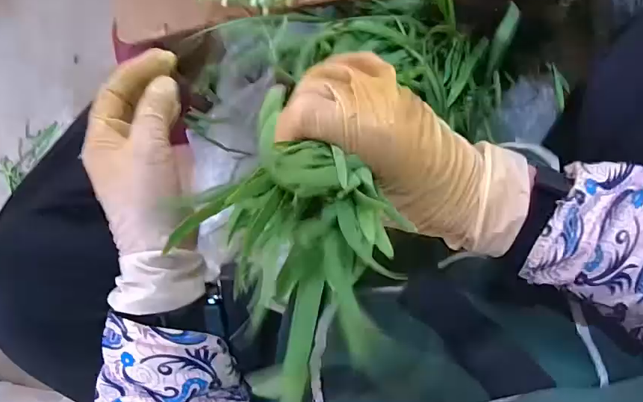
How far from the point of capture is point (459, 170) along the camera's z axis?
238 millimetres

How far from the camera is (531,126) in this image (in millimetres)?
516

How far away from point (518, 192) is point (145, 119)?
21.8cm

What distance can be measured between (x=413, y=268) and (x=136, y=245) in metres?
0.24

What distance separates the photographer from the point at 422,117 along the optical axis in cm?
23.5

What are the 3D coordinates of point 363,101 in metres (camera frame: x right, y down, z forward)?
(0.021, -0.050, 0.229)

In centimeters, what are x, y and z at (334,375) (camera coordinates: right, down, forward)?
(0.8, 11.8, 30.0)

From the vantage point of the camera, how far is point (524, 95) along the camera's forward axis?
21.49 inches

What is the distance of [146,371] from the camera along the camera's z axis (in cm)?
24.4

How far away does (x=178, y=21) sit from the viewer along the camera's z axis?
1.458 feet

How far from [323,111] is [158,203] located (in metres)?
0.11

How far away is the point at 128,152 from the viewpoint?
25.1 cm

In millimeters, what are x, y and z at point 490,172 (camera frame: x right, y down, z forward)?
(92, -16, 240)

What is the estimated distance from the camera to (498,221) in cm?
23.8

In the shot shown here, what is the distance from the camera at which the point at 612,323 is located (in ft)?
0.86
